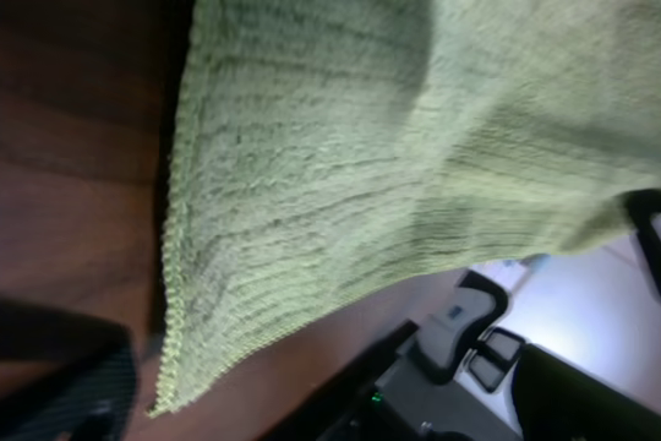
Which way should you move, and how far in each direction, so you point directly at the green cloth at (418, 136) in cm? Roughly is fine.
=> Right: 4 cm and up: 4 cm.
How far away from the viewer does the green cloth at (418, 136) sit in cm? Roughly is fine.
=> About 14 cm.
